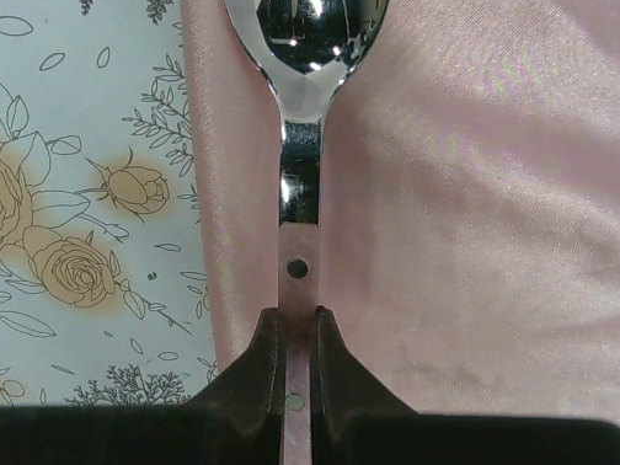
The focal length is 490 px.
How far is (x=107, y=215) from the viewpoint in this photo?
0.158m

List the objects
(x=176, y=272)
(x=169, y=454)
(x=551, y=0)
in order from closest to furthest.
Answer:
1. (x=169, y=454)
2. (x=551, y=0)
3. (x=176, y=272)

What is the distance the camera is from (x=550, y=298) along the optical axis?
170mm

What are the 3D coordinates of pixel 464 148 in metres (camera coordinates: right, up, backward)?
(0.047, 0.026, -0.150)

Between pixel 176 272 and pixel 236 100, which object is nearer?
pixel 236 100

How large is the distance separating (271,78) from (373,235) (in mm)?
62

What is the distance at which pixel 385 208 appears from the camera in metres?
0.157

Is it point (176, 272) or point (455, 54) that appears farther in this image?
point (176, 272)

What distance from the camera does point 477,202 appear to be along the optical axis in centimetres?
15.6

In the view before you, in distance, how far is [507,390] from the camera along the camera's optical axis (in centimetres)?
18.5

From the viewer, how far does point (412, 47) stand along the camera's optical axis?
0.139m

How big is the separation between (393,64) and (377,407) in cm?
10.1

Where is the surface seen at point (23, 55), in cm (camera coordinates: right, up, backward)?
(-8.2, 5.1, -14.0)

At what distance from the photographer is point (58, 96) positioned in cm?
14.4

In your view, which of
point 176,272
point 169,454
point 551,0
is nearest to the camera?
point 169,454

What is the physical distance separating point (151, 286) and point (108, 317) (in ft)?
0.072

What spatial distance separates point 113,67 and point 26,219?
2.35 inches

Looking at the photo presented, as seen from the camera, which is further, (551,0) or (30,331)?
(30,331)

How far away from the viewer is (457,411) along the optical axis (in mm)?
189

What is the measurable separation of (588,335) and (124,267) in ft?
0.554

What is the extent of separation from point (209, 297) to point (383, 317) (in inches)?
2.44

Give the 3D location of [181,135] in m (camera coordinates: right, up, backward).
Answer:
(-0.039, 0.029, -0.149)

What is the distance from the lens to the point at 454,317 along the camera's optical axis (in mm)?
172
